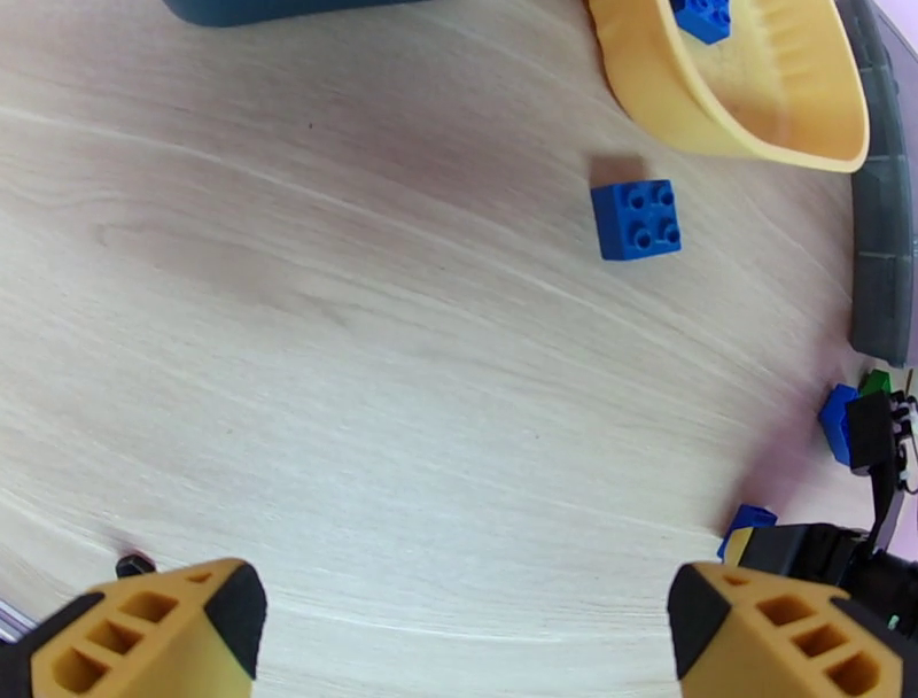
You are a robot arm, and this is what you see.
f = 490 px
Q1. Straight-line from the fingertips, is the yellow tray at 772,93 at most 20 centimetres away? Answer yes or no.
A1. no

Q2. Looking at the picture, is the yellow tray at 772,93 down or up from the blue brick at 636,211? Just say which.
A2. up

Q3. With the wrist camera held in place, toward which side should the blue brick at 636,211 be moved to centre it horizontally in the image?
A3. left

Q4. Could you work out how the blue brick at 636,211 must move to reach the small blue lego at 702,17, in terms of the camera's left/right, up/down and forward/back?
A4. right: 5.1 centimetres, up: 11.1 centimetres, back: 1.1 centimetres

